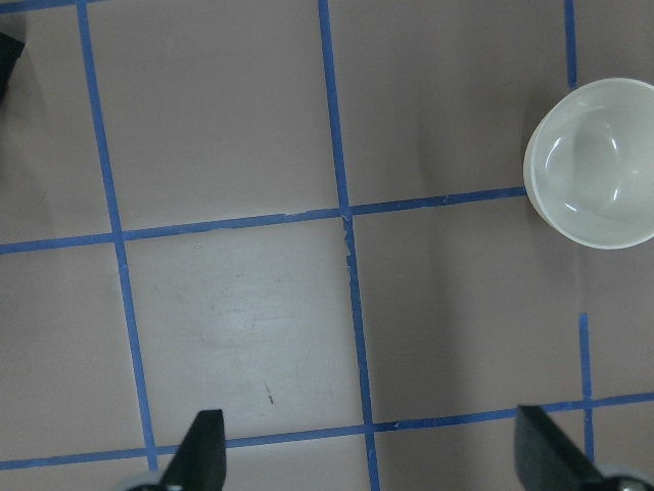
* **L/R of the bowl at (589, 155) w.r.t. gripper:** right
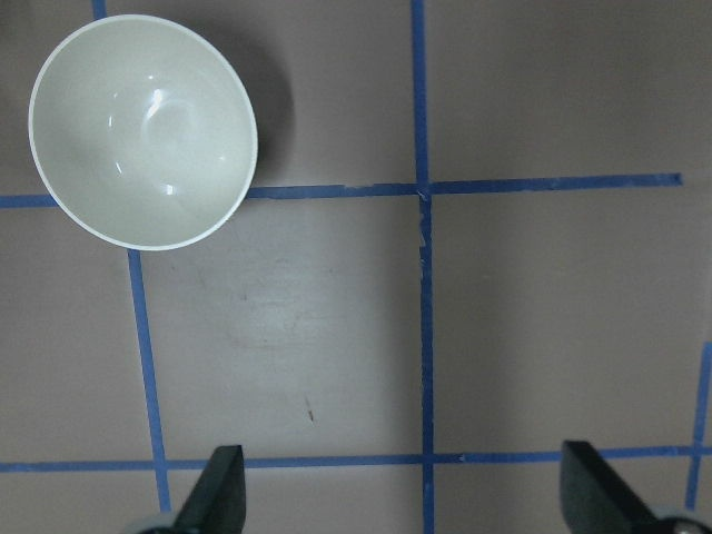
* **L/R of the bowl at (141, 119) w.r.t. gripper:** left
